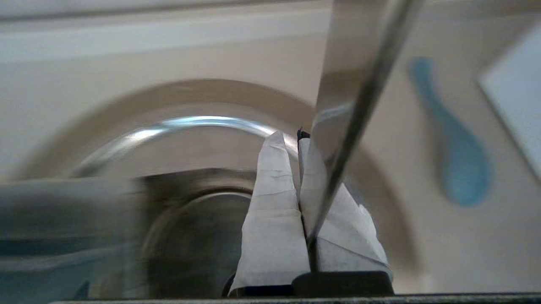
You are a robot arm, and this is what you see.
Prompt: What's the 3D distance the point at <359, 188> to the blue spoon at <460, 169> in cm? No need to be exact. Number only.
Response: 10

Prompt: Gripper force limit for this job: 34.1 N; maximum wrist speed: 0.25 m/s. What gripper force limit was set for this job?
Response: The gripper force limit is 34.1 N.

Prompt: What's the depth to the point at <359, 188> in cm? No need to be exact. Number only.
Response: 22

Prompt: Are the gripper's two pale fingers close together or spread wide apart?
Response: Close together

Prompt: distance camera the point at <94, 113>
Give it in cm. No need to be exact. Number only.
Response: 22

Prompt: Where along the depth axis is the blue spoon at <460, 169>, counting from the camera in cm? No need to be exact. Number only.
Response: 24

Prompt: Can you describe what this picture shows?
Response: A gripper with pale, tape-like wrapped fingers reaches over a light surface, with a round shiny-rimmed object and a blue spoon nearby and a blurry flat blade-like piece rising close to the camera.

